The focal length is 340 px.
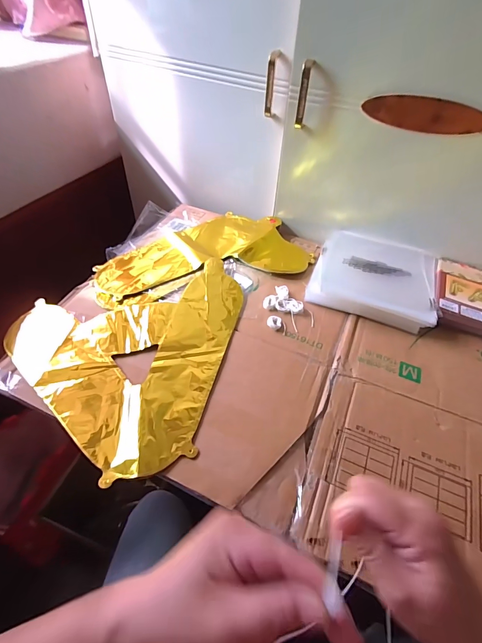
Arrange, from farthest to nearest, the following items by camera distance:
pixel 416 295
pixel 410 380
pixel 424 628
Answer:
pixel 416 295 > pixel 410 380 > pixel 424 628

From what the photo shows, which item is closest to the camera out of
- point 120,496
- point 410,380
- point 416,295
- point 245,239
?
point 410,380

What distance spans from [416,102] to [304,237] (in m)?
0.315

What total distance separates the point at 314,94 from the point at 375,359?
0.472 metres

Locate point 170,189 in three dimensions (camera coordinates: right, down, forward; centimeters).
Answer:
(-19.3, -36.4, 94.3)

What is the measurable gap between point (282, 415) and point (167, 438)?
158 mm

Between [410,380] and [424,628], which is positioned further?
[410,380]

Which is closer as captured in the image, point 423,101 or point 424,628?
point 424,628

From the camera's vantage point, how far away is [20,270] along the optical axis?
0.977 metres

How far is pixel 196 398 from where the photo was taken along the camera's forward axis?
0.492 m

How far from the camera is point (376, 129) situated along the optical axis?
60.3 centimetres

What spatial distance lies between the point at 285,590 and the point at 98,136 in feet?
3.913

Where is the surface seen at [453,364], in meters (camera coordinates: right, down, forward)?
(0.353, 0.072, 0.569)

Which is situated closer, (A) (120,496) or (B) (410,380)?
(B) (410,380)

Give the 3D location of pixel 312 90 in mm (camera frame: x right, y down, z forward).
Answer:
(124, -404, 599)

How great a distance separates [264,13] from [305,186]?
0.912 meters

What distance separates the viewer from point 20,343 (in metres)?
0.573

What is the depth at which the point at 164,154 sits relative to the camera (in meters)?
0.876

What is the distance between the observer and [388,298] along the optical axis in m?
0.632

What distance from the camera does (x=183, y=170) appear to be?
881 millimetres

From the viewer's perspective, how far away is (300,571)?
0.192m

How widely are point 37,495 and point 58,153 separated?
894 mm

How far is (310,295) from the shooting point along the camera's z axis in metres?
0.641
